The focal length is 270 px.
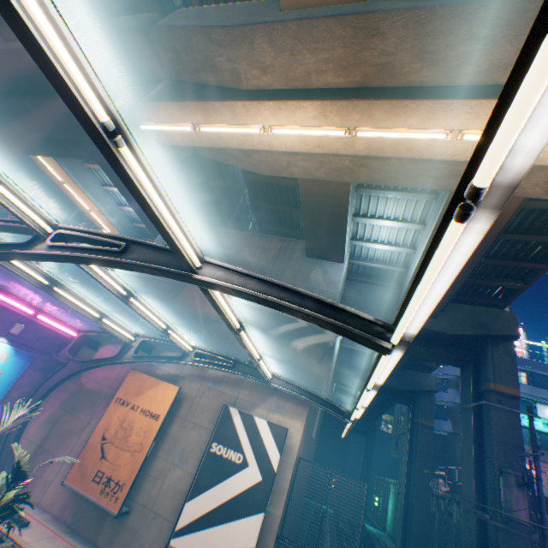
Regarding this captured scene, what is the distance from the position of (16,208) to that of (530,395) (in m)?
41.9

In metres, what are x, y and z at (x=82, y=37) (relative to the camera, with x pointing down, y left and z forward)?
(-7.74, 6.25, 8.95)

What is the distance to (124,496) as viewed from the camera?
31.5 ft

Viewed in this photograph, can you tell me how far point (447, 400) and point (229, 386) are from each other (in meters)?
29.1

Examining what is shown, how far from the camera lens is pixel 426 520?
70.6ft

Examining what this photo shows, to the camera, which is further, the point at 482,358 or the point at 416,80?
the point at 482,358

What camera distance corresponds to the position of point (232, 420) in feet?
34.2

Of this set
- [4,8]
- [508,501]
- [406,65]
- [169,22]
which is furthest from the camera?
[508,501]

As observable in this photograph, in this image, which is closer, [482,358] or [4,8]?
[4,8]

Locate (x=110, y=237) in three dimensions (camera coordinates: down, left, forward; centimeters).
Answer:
(-71, 317, 532)

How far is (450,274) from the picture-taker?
218cm

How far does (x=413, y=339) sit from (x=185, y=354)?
1346cm

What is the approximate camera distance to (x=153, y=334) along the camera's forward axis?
14.1 m

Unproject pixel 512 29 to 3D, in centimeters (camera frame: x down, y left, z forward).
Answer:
(-481, -469, 539)

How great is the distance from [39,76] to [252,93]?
8630 mm

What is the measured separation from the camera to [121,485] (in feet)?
32.2

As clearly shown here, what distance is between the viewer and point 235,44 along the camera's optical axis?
7.20 m

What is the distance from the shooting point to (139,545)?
9.45m

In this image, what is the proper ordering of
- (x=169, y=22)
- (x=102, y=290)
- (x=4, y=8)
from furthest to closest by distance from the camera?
1. (x=102, y=290)
2. (x=169, y=22)
3. (x=4, y=8)

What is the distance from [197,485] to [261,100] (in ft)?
40.8

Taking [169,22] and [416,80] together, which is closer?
[416,80]

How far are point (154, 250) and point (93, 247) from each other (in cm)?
125

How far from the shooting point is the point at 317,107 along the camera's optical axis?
7195 mm
